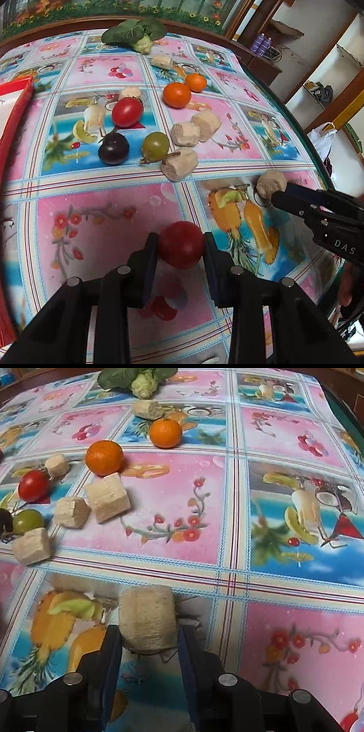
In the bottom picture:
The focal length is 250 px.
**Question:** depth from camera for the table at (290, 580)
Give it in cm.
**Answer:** Approximately 15 cm.

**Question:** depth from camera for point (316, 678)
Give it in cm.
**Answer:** Approximately 12 cm.

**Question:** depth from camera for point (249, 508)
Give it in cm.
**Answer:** Approximately 19 cm.

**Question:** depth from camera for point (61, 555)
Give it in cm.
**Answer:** Approximately 17 cm.

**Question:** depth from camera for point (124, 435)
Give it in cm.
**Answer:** Approximately 27 cm.

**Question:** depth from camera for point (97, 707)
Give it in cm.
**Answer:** Approximately 6 cm.

